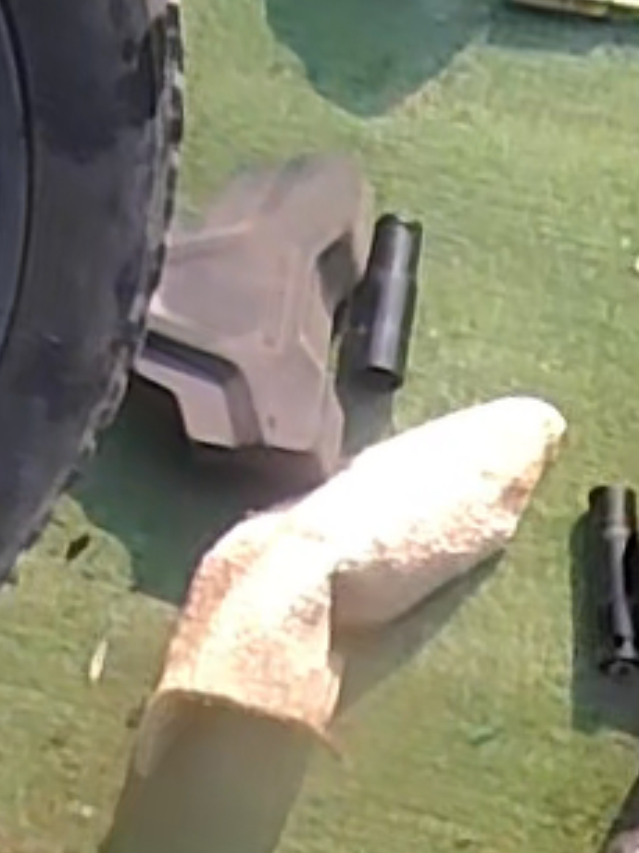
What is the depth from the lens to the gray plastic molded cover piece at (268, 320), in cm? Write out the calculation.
Edge pixels: (330, 155), (286, 480)
Physical span parallel to the image plane ≈ 13.9 cm
Apparent span = √((330 - 286)² + (480 - 155)²) = 328 px
Focal length ≈ 1590 px
Depth = focal length · physical span / apparent span = 1590 · 13.9 / 328 = 67.4 cm
